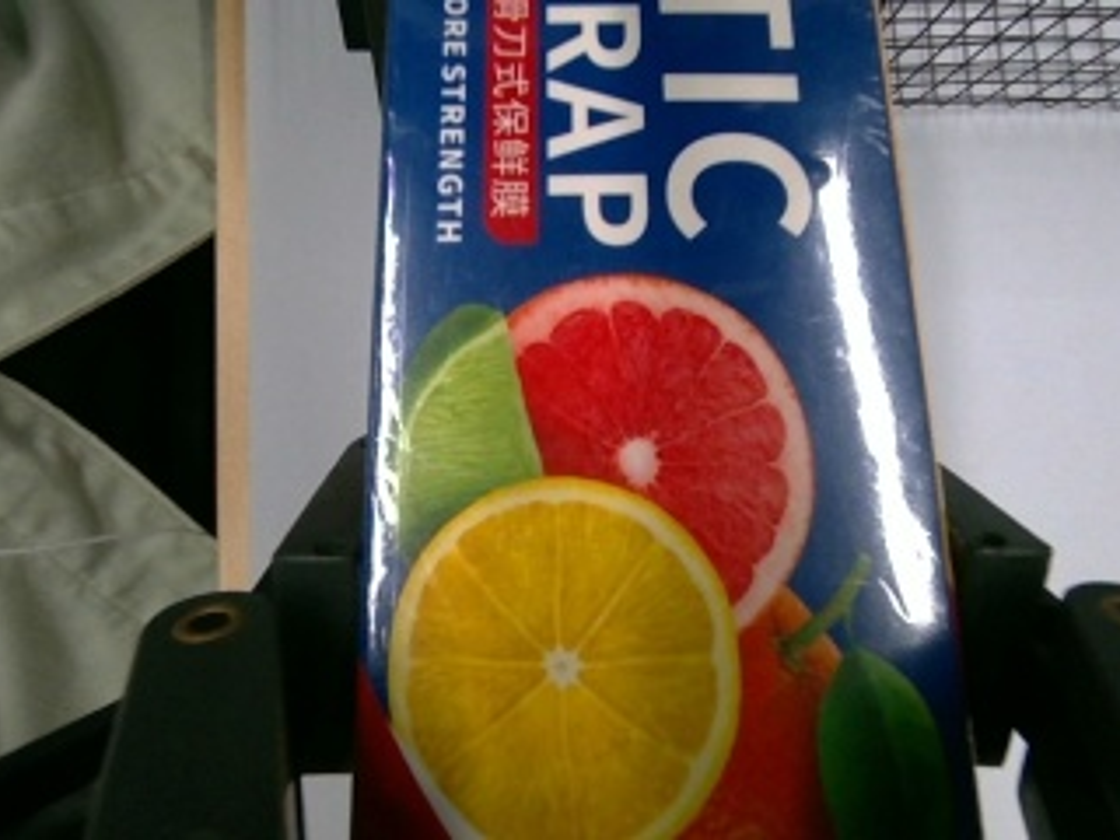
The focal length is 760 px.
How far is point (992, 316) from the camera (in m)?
0.271
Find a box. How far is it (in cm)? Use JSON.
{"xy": [663, 649], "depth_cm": 5.8}
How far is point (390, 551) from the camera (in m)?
0.061
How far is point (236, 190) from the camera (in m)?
0.266
